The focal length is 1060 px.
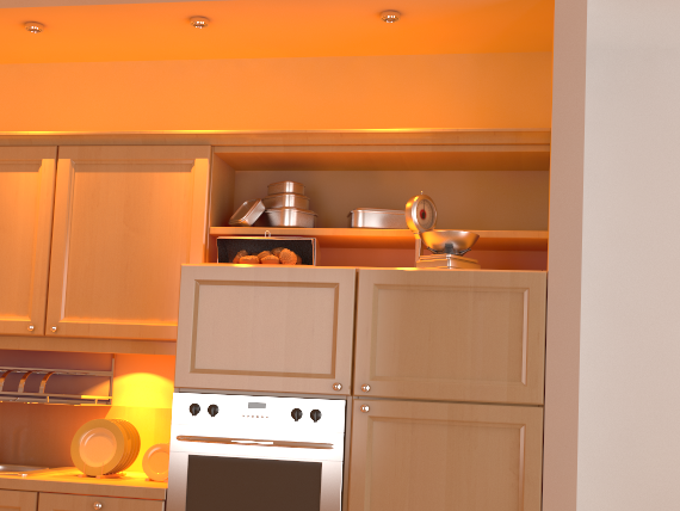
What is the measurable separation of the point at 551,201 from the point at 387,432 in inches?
35.0

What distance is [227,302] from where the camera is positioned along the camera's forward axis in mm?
3475

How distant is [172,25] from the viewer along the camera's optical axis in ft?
12.7

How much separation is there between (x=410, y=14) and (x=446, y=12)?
12cm

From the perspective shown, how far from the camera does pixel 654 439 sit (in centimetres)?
374

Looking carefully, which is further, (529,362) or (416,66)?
(416,66)

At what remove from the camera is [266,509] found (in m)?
3.35

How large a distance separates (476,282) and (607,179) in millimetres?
867

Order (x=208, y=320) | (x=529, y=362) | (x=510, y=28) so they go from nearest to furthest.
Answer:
(x=529, y=362) → (x=208, y=320) → (x=510, y=28)

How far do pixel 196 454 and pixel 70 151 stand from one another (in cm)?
128

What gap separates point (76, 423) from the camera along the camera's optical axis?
413 centimetres

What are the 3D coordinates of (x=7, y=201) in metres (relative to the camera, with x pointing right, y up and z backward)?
(-1.25, 0.20, -3.96)

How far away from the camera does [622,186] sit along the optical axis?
12.8ft

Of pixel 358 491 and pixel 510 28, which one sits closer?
pixel 358 491

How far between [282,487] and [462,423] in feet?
2.00

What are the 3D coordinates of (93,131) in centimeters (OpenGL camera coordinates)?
(-91, 46, -391)

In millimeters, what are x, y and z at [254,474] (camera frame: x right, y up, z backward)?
(-274, -704, -3371)

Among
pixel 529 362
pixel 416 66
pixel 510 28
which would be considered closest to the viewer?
pixel 529 362

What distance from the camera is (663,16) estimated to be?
142 inches

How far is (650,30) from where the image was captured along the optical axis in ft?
12.3

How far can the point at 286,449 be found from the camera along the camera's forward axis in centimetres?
336

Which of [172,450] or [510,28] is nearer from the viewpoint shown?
[172,450]

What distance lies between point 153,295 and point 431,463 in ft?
3.95
